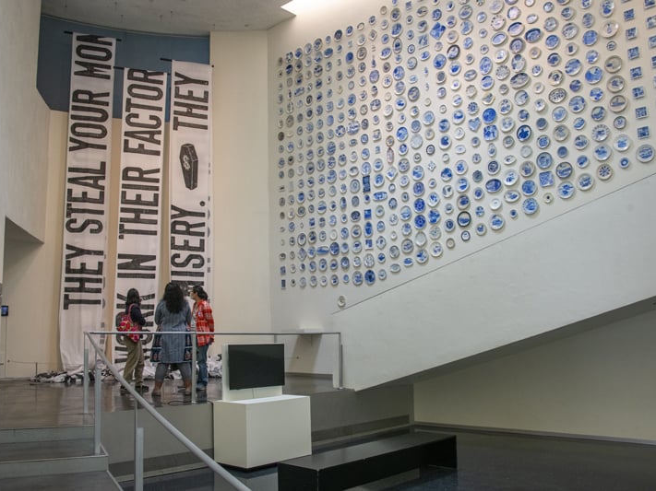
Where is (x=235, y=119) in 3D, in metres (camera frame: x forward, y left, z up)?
(12.45, 1.85, 2.54)

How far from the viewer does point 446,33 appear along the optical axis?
371 inches

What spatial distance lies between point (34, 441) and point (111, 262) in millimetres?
6704

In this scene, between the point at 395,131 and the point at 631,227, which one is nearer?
the point at 631,227

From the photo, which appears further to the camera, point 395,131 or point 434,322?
point 395,131

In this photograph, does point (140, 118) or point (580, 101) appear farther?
point (140, 118)

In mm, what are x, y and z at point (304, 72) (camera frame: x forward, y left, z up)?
(11666, 452, 3261)

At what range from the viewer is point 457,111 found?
916 cm

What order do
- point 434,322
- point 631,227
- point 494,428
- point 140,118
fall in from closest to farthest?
point 631,227, point 434,322, point 494,428, point 140,118

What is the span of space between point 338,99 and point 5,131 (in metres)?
5.35

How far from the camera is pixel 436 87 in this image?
945 centimetres

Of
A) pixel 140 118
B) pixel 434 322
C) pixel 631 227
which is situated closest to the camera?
pixel 631 227

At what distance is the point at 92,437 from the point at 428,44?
7326mm

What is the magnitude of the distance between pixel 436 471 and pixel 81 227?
25.5 feet

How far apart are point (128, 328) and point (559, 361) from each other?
575cm

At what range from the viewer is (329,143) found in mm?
11010

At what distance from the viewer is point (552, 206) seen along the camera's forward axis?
319 inches

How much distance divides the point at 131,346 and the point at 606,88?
6784 mm

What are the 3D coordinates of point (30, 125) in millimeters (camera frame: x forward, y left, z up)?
(10136, 4886, 1973)

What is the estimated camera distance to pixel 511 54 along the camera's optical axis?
863 centimetres

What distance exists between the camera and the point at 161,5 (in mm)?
11593

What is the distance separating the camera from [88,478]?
4.57m

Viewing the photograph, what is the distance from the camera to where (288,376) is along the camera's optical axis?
428 inches
